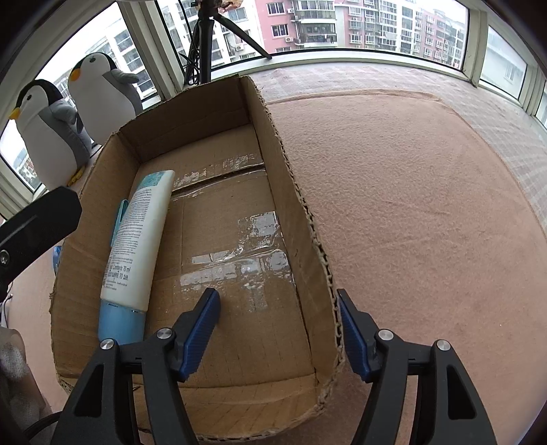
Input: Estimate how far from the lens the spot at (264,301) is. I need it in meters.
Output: 0.151 m
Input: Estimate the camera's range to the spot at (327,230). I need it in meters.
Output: 0.182 m
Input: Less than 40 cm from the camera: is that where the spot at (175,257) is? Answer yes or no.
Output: Yes
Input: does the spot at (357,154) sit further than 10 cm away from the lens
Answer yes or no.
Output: Yes
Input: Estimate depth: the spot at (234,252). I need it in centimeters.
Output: 17.1 cm
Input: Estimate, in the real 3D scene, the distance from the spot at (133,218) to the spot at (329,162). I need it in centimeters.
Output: 20.0 cm
